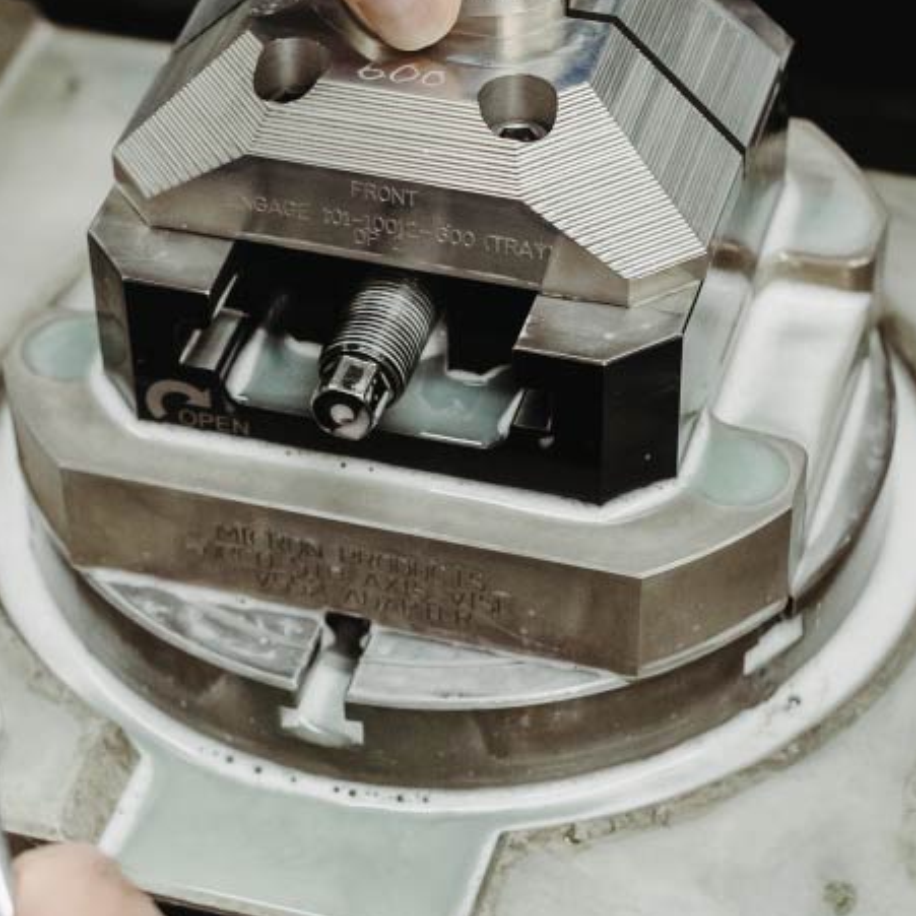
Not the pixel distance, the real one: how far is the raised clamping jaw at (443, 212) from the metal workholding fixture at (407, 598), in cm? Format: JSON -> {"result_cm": 8.0}
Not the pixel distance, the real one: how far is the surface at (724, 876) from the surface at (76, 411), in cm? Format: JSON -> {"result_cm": 16.4}
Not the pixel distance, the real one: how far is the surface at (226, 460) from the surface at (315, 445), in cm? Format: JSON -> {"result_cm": 1.9}
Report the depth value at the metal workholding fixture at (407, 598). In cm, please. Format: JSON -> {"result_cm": 81.8}
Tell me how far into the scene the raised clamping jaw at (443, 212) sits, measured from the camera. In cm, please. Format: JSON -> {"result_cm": 79.0}
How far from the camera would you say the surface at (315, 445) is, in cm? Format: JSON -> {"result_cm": 82.4}
